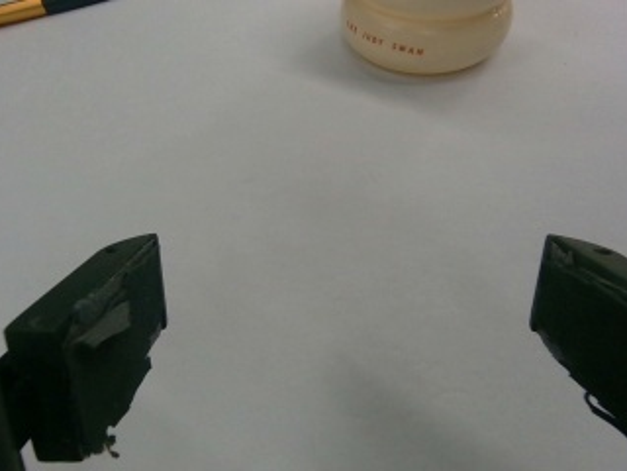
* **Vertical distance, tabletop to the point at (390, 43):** 2.1 cm
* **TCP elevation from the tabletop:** 5.1 cm
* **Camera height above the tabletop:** 14.6 cm
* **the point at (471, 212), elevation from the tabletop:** 0.0 cm
